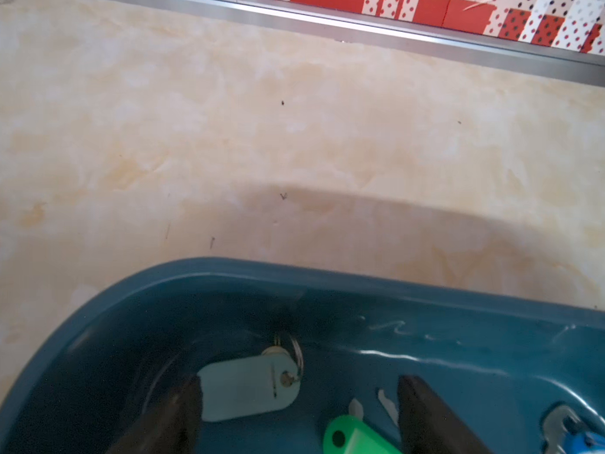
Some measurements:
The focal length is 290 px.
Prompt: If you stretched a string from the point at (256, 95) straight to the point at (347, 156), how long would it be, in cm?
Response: around 7.5 cm

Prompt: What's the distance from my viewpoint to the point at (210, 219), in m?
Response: around 0.165 m

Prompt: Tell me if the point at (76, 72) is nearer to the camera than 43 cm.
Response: yes

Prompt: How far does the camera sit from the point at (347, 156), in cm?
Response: around 18.9 cm

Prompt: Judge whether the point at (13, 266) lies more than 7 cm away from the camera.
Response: yes

